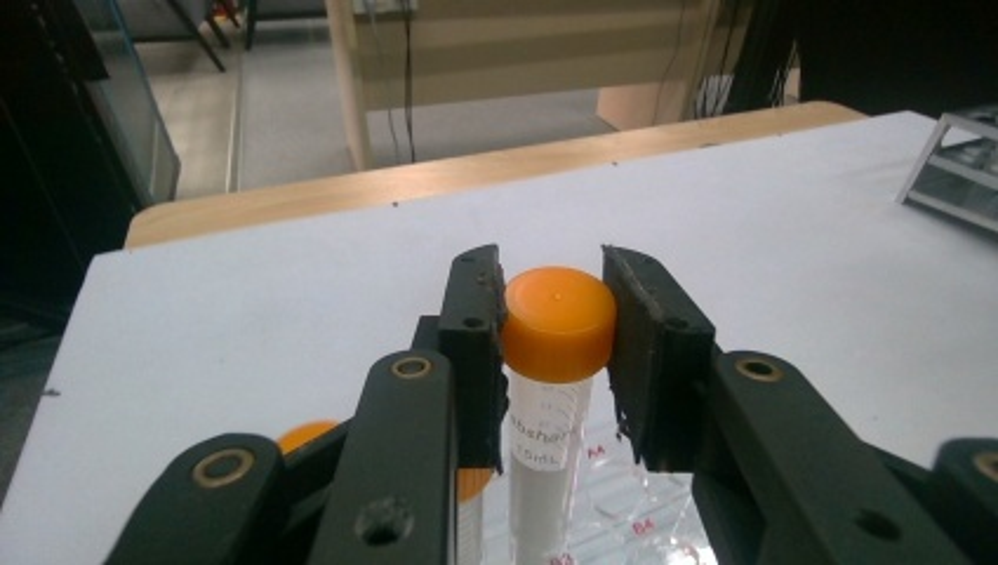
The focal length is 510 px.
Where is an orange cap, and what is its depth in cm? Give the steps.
Pixel: (559, 300)
Edges: (508, 319), (614, 330)
Span in the image = sqrt((614 - 508)^2 + (330 - 319)^2) = 107 px
Physical span: about 2.0 cm
Depth = focal length * physical span / span in the image = 510 * 2.0 / 107 = 9.5 cm
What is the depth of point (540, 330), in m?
0.091
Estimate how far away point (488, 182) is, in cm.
46.9
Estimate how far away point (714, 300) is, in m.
0.314
